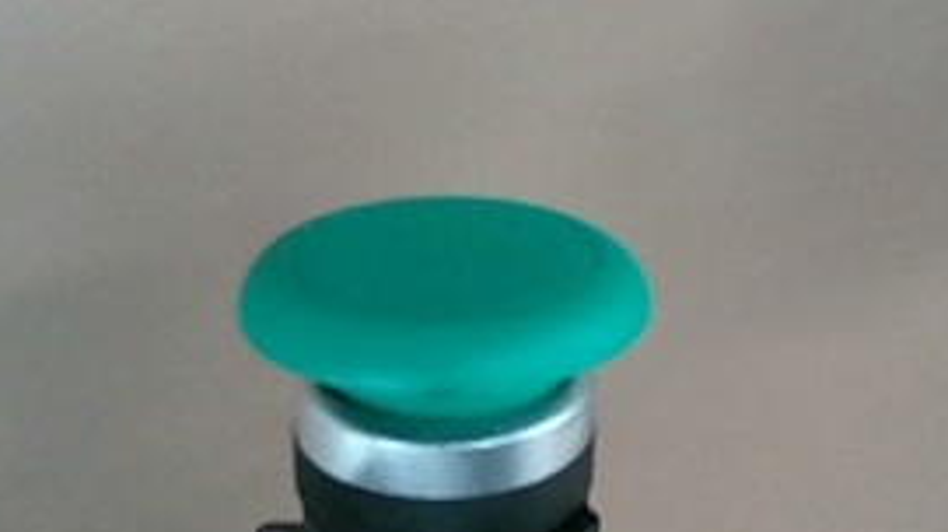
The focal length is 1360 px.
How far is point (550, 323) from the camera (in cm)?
12.5
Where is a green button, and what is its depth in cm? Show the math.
Location: (439, 309)
Edge pixels: (243, 318), (648, 318)
Size in pixels = 648 - 243 = 405 px
Physical size ≈ 3.9 cm
Depth = focal length × physical size / size in pixels = 1360 × 3.9 / 405 = 13.1 cm
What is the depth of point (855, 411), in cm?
29.4
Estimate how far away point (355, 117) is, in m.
0.267
